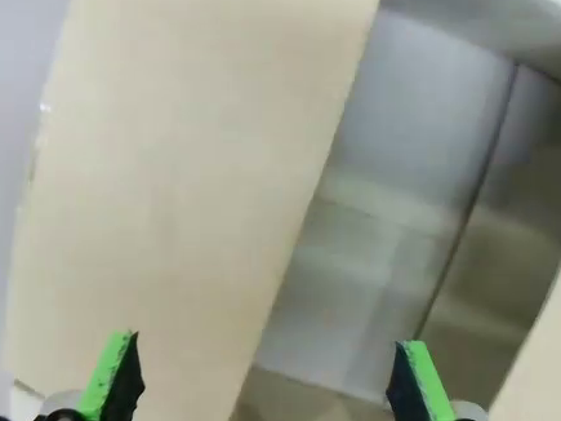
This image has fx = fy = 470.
> How far is the spot at pixel (348,301) from where the picture was taken?
(1) 29 centimetres (2) 42 centimetres
1
> Find the distance between the spot at pixel (280,329) and the camera.
(1) 30 centimetres (2) 19 centimetres
1
> Say whether the spot at pixel (232,53) sits closer to the lens than the spot at pixel (85,363) does.
(1) Yes (2) No
1
> How long would a straight line from the spot at pixel (348,301) to the spot at pixel (258,114) be?
(1) 17 centimetres (2) 8 centimetres
1
> What's the z-distance of the spot at pixel (290,78) from the camera?
(1) 16 centimetres (2) 33 centimetres
1
